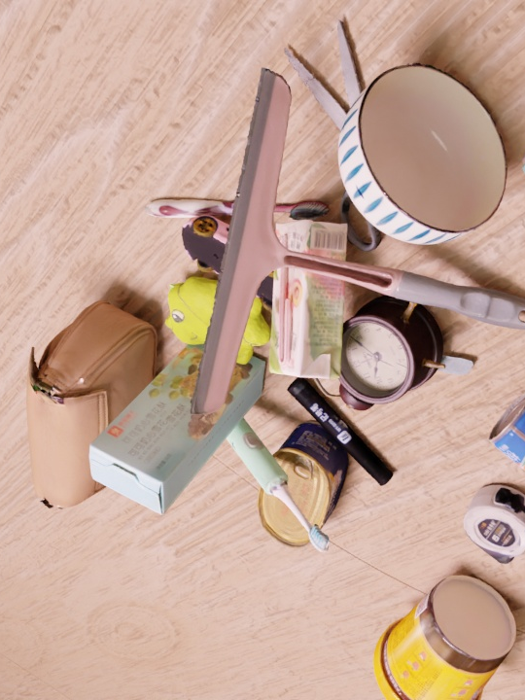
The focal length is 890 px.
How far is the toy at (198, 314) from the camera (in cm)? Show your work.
Edge pixels: (167, 300), (270, 336)
Physical size across the view ≈ 10.0 cm
Size in pixels = sqrt((270 - 167)^2 + (336 - 300)^2) = 109 px
Distance = focal length * physical size / size in pixels = 890 * 10.0 / 109 = 81.7 cm
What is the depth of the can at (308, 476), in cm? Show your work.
Edge pixels: (323, 428), (280, 542)
Physical size across the view ≈ 12.2 cm
Size in pixels = sqrt((323 - 280)^2 + (542 - 428)^2) = 122 px
Distance = focal length * physical size / size in pixels = 890 * 12.2 / 122 = 89.0 cm
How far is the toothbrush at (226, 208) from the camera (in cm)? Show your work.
Edge pixels: (145, 207), (329, 210)
Physical size across the view ≈ 15.4 cm
Size in pixels = sqrt((329 - 145)^2 + (210 - 207)^2) = 184 px
Distance = focal length * physical size / size in pixels = 890 * 15.4 / 184 = 74.5 cm
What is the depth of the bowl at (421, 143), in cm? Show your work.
Edge pixels: (419, 64), (419, 244)
Physical size across the view ≈ 12.1 cm
Size in pixels = 244 - 64 = 180 px
Distance = focal length * physical size / size in pixels = 890 * 12.1 / 180 = 59.8 cm
